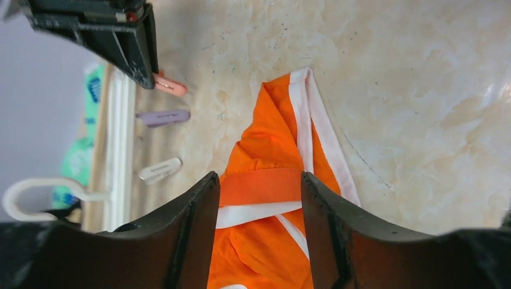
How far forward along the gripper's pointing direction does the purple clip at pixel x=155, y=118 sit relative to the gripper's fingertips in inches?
About 6 in

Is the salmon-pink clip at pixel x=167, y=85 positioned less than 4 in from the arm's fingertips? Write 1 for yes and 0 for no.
0

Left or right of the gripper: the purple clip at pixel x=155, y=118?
Left

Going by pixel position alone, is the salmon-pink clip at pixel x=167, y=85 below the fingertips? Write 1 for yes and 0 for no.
0

